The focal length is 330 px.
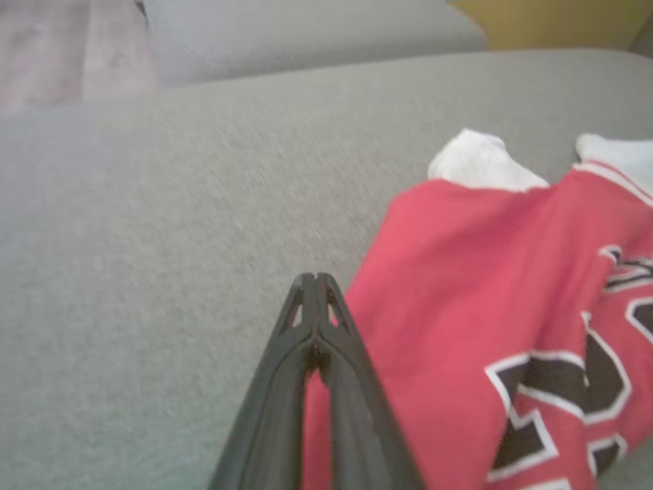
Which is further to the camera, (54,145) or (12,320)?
(54,145)

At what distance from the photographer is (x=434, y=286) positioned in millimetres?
135

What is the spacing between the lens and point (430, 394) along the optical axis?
107 millimetres

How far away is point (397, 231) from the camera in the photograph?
0.485 ft

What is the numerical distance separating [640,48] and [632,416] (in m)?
0.92

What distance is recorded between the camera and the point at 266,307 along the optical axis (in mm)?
152

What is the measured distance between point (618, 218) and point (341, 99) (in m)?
0.21

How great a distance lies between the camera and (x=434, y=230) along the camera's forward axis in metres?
0.15

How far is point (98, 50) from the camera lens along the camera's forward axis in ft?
4.08

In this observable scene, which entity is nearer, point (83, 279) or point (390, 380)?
point (390, 380)

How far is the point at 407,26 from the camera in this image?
54.4cm

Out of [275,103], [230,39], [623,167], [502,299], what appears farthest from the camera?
[230,39]

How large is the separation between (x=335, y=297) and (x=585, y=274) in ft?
0.35

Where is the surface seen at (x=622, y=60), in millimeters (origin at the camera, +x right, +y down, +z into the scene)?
(397, -247, 446)

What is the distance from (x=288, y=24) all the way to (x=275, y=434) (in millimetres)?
568

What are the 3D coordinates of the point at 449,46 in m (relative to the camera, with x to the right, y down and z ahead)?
(0.205, -0.332, 0.566)

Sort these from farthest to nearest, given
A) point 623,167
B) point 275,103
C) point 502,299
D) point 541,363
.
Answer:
1. point 275,103
2. point 623,167
3. point 502,299
4. point 541,363

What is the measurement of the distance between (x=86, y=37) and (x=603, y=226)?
1.83 metres

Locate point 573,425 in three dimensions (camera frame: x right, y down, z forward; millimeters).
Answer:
(73, 53, 95)

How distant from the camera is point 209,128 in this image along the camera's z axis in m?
0.24

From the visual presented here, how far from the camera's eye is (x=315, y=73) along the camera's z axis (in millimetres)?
331

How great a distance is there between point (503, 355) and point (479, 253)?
2.04 inches
